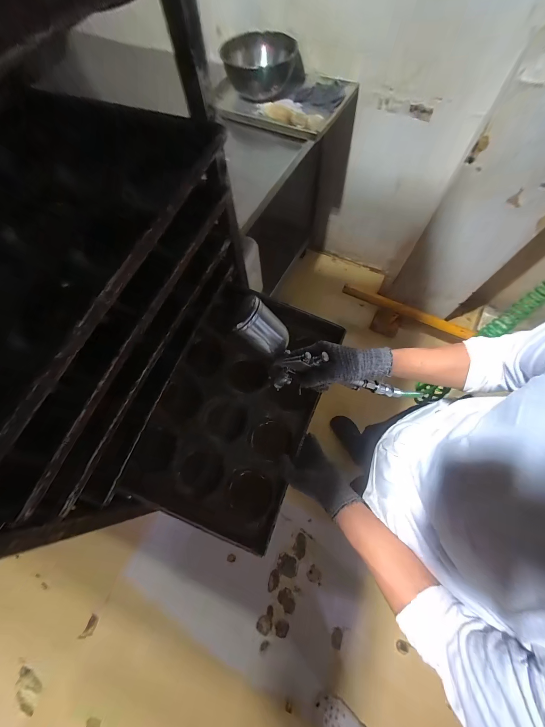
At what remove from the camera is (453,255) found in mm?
1155

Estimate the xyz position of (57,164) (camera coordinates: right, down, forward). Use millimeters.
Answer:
(-308, -285, 371)

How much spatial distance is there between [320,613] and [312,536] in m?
0.307

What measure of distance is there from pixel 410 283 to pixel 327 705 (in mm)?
1865

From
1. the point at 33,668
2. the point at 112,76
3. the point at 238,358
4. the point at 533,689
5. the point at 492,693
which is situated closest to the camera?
the point at 533,689

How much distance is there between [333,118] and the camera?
1.003 meters

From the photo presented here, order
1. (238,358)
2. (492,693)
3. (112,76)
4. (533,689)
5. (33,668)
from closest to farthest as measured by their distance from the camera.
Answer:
1. (533,689)
2. (492,693)
3. (238,358)
4. (112,76)
5. (33,668)

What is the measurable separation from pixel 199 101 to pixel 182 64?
36mm

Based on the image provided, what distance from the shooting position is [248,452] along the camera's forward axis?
0.583m

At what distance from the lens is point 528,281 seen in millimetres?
1378

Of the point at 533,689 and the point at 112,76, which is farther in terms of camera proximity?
the point at 112,76

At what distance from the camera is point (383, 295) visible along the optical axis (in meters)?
1.445

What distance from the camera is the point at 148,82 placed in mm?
844

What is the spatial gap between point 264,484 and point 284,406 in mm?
174

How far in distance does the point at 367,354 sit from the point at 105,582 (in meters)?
1.618

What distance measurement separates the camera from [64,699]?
107.1 cm

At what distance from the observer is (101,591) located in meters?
1.206

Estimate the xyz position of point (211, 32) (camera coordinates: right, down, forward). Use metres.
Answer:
(-0.271, -1.480, 1.161)

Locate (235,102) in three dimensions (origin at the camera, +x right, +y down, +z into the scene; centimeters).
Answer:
(-16.0, -114.0, 113.7)

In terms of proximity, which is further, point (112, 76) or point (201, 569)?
point (201, 569)

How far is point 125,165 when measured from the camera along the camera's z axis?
36.8 cm

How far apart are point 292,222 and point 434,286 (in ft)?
4.201
